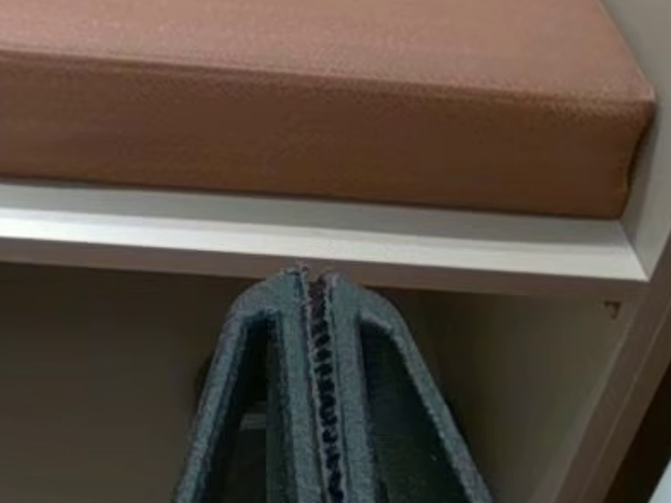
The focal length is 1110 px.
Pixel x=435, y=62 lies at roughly 66.4 centimetres from the camera.
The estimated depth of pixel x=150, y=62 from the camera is 62.8 centimetres.
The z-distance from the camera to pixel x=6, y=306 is 107.5 centimetres.
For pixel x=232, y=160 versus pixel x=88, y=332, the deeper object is pixel x=88, y=332.
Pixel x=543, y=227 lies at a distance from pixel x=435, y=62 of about 12.5 centimetres.
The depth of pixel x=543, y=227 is 70.6 centimetres.
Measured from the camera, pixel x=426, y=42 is 67.7 centimetres away.
